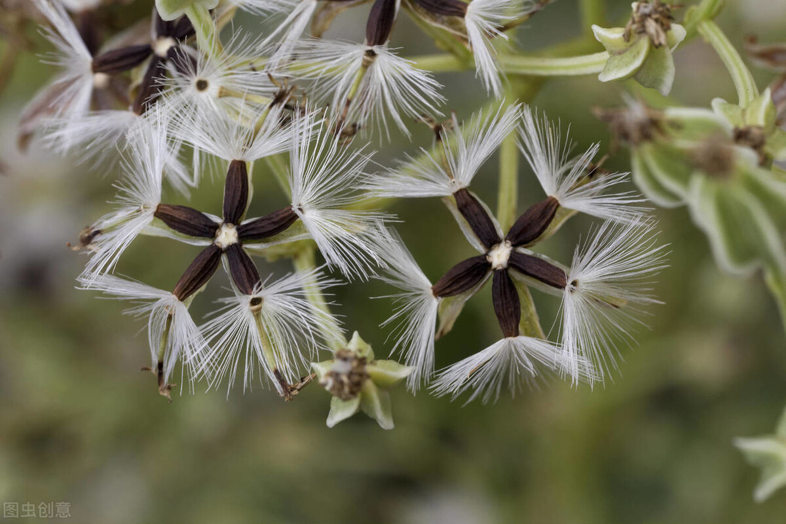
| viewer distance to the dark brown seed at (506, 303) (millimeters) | 75 |
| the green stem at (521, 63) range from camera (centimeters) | 7.8 |
